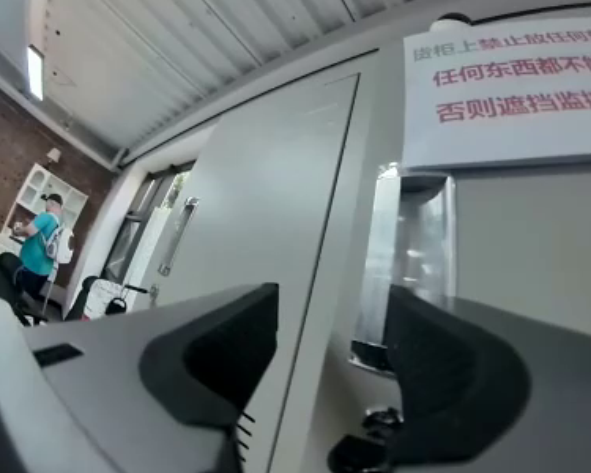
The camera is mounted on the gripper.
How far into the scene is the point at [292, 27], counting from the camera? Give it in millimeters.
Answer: ~1044 mm.
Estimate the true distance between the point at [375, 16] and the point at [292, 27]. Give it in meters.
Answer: ~0.509 m.
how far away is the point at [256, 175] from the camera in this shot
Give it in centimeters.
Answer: ~24.8 cm.
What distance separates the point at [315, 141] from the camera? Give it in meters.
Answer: ~0.209 m.
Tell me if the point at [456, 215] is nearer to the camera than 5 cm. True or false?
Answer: False.
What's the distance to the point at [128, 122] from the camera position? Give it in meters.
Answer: ~2.708 m.
